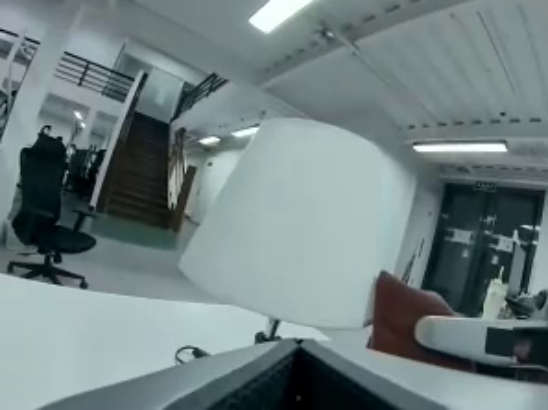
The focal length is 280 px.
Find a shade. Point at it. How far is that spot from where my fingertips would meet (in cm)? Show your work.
Where the fingertips would meet: pixel (311, 336), depth ≈ 11.0 cm
Shade: pixel (297, 239), depth ≈ 22.1 cm
Forward = object depth - fingertip depth = 22.1 - 11.0 = 11.1 cm
Right of the fingertips ≈ -0.3 cm
Down from the fingertips ≈ -2.8 cm
Straight-line distance = √(forward² + right² + down²) = √(11.1² + (-0.3)² + (-2.8)²) = 11.5 cm
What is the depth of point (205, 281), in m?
0.225
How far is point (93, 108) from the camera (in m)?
5.523
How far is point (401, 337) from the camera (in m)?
0.211
